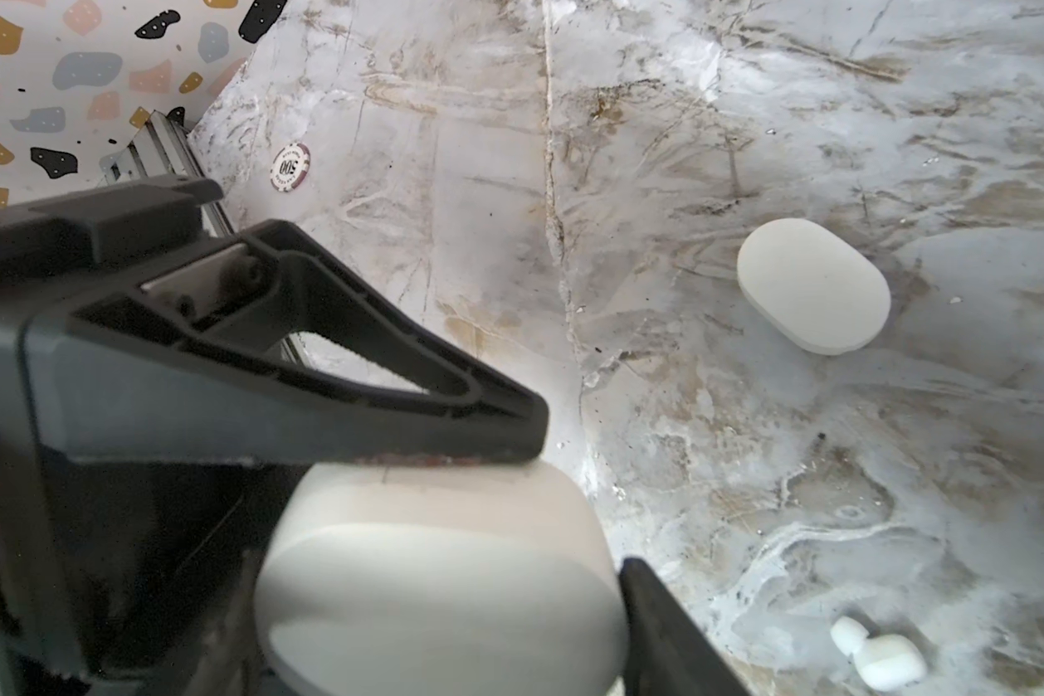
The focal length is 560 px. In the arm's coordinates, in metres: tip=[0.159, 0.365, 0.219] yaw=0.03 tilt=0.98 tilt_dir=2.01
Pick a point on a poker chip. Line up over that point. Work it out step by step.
Poker chip: at (290, 168)
Where the gripper would land: (432, 589)
Offset right in the image: about -0.246 m
Offset up in the image: about 0.259 m
Image right, in the arm's axes = (cos(yaw), sin(yaw)) = (cos(0.03), sin(0.03)) = (1.000, 0.030)
Image up, in the arm's axes = (-sin(yaw), cos(yaw)) = (-0.030, 1.000)
Move = offset right * image right + offset up * image up = -0.246 * (1.000, 0.030) + 0.259 * (-0.030, 1.000) = (-0.254, 0.252) m
New position = tip + move = (0.159, 0.365) + (-0.254, 0.252) = (-0.095, 0.617) m
Length of the move = sqrt((-0.254)^2 + 0.252^2) = 0.358 m
Lined up before the move (within 0.02 m)? 0.358 >= 0.02, so no
